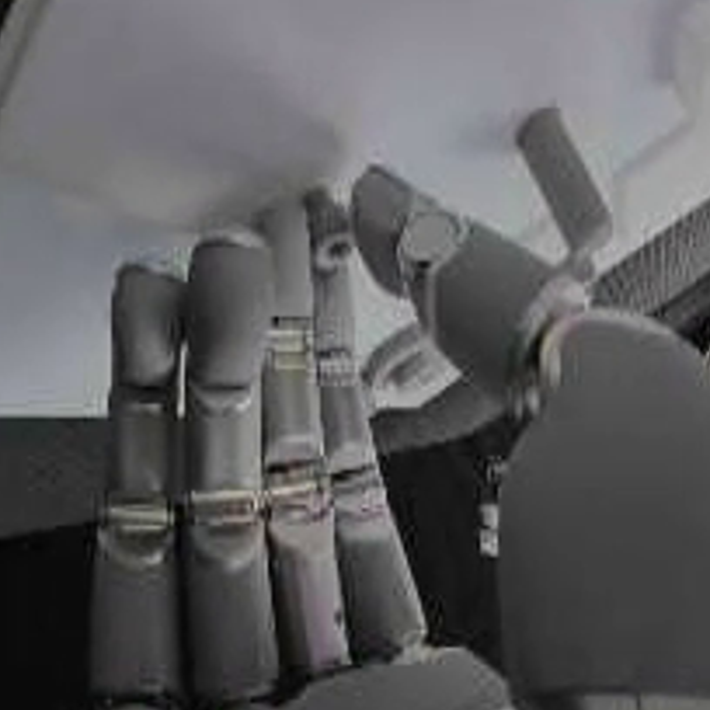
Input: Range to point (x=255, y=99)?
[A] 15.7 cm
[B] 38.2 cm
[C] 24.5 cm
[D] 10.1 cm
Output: D
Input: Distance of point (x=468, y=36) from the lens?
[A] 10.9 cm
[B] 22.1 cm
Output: A
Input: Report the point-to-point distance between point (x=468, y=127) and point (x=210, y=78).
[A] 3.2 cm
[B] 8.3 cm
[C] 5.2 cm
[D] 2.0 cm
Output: B
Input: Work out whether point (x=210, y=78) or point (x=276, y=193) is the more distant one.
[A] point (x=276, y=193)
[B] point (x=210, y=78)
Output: A
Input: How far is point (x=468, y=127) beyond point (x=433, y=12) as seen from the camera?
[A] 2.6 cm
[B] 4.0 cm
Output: B
